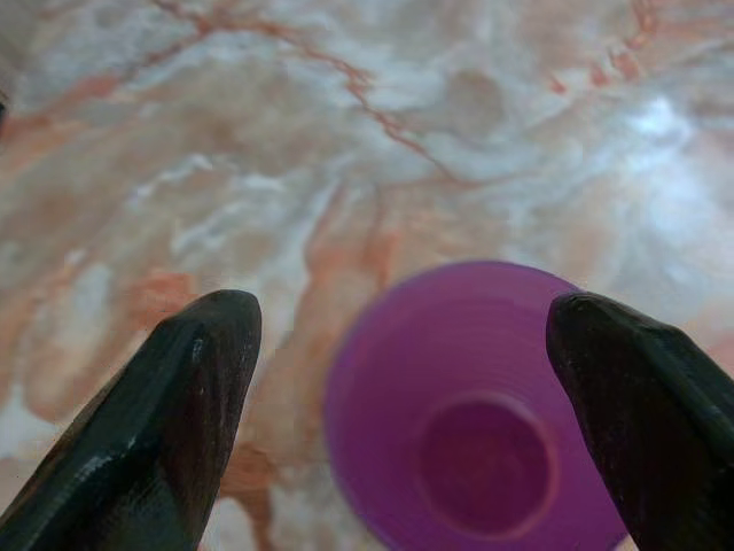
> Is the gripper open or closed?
The gripper is open, with a wide gap between its two fingers.
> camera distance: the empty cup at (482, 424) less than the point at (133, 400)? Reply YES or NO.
NO
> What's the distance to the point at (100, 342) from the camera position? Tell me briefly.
Approximately 24.8 cm.
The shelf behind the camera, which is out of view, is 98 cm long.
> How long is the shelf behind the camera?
The shelf behind the camera is 98 cm long.
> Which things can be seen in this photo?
A purple cup, two dark gripper fingers and a marble-patterned surface are in view.
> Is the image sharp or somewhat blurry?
The image is somewhat blurry, with soft detail on much of the scene.
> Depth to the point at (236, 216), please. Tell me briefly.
It's about 27.7 cm away.
